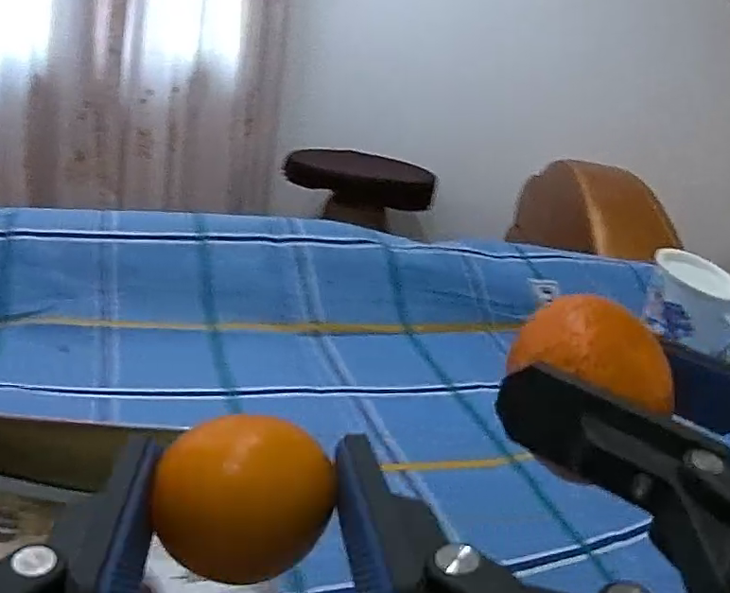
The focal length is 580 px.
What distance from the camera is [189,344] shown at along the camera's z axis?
0.381m

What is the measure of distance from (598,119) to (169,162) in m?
1.818

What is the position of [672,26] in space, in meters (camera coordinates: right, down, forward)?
(1.450, -1.184, 2.139)

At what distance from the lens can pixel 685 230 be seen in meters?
2.420

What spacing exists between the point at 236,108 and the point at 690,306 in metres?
1.994

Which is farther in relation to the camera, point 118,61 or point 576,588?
point 118,61

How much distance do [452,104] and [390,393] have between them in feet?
7.542

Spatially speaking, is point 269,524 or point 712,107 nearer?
point 269,524

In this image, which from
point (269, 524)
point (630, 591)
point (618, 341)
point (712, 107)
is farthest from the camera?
point (712, 107)

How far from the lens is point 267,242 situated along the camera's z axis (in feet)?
1.490

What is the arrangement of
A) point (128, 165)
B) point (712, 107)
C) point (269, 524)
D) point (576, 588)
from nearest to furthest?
1. point (269, 524)
2. point (576, 588)
3. point (128, 165)
4. point (712, 107)

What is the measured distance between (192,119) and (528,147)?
1.442 meters

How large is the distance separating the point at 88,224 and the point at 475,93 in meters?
2.292

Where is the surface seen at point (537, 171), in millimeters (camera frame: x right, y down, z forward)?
(789, -549, 2479)

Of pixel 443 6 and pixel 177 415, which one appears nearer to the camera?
pixel 177 415

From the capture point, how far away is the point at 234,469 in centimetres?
9.8

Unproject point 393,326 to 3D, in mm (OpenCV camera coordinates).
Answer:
(23, 24, 459)

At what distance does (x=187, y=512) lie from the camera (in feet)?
0.309

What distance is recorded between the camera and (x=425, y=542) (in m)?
0.085

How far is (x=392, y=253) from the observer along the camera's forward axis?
48.4 centimetres

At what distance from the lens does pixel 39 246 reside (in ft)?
1.258

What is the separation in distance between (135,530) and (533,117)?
2.592m

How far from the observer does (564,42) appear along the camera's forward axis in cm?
226.7
